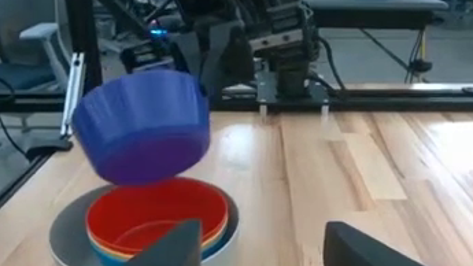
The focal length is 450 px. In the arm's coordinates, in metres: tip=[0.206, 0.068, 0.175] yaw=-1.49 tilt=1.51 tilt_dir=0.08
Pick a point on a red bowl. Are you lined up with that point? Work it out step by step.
Red bowl: pixel (158, 211)
Where the gripper would land, going straight down: below the picture
Gap right in the picture ~ -0.081 m
Gap up in the picture ~ 0.266 m
Picture right, in the arm's axes = (cos(yaw), sin(yaw)) = (cos(-1.49), sin(-1.49)) = (0.081, -0.997)
Picture up, in the arm's axes = (-sin(yaw), cos(yaw)) = (0.997, 0.081)
Move = gap right * picture right + gap up * picture up = -0.081 * (0.081, -0.997) + 0.266 * (0.997, 0.081) = (0.259, 0.102) m
Goal = tip + move = (0.206, 0.068) + (0.259, 0.102) = (0.465, 0.170) m
Length of the move = sqrt(0.259**2 + 0.102**2) = 0.278 m
Lined up (within 0.02 m)? 0.278 >= 0.02, so no
